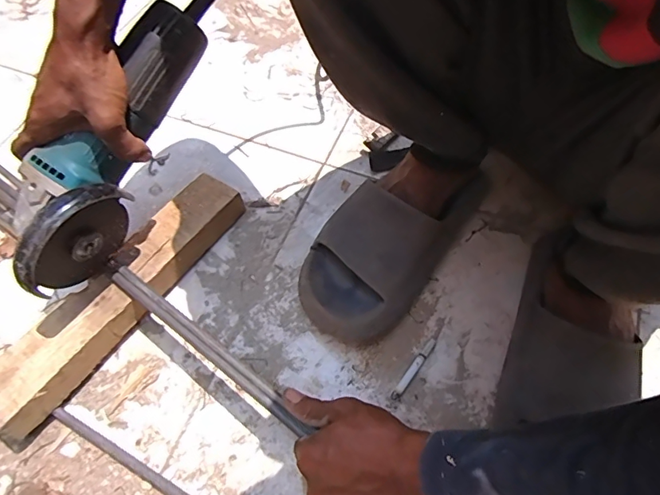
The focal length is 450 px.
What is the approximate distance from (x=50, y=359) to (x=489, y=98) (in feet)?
1.455

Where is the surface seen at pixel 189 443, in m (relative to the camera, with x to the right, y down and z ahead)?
(-0.128, 0.180, 0.423)

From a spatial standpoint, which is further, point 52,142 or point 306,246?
point 306,246

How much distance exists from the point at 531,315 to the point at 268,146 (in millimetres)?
388

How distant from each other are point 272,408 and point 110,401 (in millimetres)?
175

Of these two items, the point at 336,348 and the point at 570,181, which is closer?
the point at 570,181

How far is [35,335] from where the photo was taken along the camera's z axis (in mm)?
429

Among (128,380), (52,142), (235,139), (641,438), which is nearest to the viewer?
(641,438)

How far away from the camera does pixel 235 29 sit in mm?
732

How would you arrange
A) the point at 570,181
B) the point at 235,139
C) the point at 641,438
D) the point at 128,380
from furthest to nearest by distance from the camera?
1. the point at 235,139
2. the point at 128,380
3. the point at 570,181
4. the point at 641,438

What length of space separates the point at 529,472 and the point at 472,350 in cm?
21.8

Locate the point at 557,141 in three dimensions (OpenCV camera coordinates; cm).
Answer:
(18.6, -8.7, 35.4)

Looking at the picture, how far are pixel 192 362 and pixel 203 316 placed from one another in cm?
4.9

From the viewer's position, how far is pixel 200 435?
16.78 inches

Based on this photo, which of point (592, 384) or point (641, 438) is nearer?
point (641, 438)

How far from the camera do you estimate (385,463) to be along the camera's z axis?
298 millimetres

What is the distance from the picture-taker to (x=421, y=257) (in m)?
0.458

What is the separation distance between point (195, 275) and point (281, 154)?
19.7 cm

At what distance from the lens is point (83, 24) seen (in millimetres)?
351

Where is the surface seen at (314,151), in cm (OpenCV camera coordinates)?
(-1.9, -12.8, 59.9)

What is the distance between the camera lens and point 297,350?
18.22 inches

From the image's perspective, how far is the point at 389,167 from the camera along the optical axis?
0.575 metres

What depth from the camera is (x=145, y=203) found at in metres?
0.557
